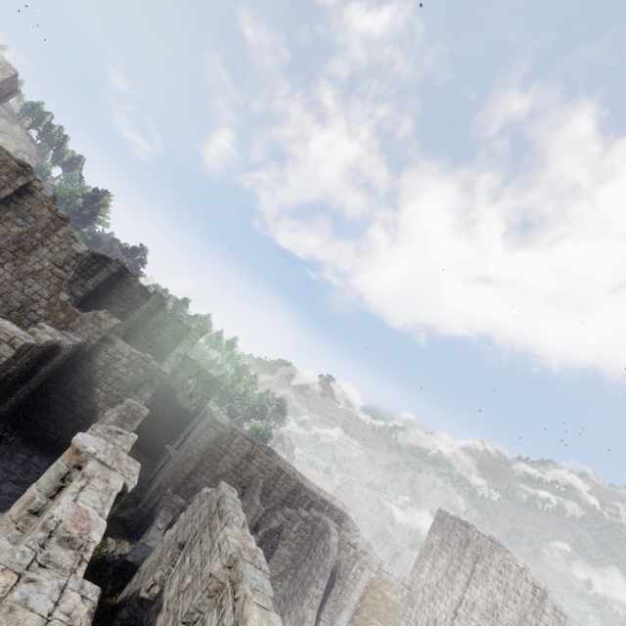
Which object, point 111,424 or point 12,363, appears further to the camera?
point 111,424

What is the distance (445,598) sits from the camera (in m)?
22.4

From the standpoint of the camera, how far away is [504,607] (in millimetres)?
19484

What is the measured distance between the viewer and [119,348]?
20422 millimetres

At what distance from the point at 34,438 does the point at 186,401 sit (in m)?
18.6

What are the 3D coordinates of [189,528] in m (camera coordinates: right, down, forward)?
(-4.88, 8.51, 12.35)

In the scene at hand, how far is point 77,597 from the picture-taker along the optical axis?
11.3ft

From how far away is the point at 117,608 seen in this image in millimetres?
12508

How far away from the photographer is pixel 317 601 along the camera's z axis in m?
18.8

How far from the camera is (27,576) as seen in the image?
3234 millimetres

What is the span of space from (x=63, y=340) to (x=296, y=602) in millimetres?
20290

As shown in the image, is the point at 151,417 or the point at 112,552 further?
the point at 151,417

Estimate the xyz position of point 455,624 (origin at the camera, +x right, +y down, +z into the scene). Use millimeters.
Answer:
(9328, 20419, 20516)

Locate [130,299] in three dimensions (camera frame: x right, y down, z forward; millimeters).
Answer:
(-17029, -1233, 29219)

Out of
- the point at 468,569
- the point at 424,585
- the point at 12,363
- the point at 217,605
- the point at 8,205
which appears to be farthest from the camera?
the point at 424,585

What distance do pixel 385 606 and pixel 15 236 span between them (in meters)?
35.6

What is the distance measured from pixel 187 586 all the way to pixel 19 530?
14.3ft

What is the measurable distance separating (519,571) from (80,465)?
2633cm

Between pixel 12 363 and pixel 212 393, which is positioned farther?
pixel 212 393

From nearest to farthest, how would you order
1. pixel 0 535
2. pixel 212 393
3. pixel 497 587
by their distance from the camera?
pixel 0 535 → pixel 497 587 → pixel 212 393

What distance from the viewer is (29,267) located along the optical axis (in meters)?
19.0

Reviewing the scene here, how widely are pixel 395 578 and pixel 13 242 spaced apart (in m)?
34.8

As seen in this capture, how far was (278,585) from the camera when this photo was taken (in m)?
21.1
